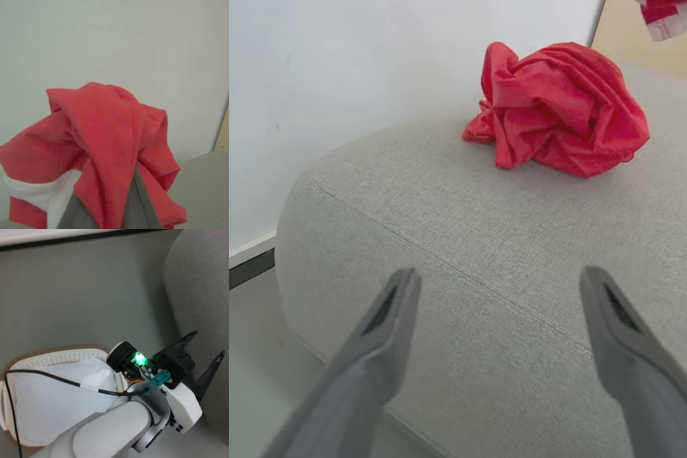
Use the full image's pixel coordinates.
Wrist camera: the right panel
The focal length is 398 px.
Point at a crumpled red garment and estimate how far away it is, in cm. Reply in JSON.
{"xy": [559, 108], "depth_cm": 37.3}
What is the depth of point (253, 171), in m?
0.616
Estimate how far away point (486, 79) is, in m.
0.435
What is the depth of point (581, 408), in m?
0.303
